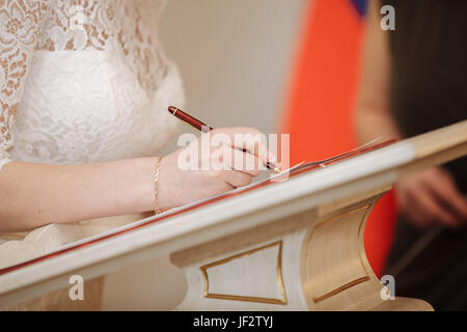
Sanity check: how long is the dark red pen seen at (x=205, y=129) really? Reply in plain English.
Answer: The maximum extent of the dark red pen seen at (x=205, y=129) is roughly 13.4 cm.
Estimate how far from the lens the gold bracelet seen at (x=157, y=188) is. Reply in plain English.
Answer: In this image, the depth of the gold bracelet seen at (x=157, y=188) is roughly 70.1 cm.
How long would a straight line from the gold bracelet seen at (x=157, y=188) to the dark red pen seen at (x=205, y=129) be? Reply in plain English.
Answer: Measured point to point, the gold bracelet seen at (x=157, y=188) and the dark red pen seen at (x=205, y=129) are 8.8 cm apart.
